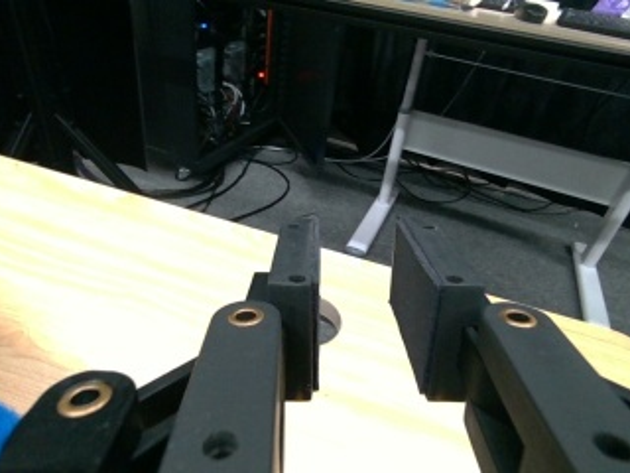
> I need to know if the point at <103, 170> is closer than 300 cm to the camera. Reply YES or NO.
YES.
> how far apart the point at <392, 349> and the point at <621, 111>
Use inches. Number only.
68.1
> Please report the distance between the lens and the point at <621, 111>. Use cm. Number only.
154.4
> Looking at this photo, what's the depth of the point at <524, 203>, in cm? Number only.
178.5
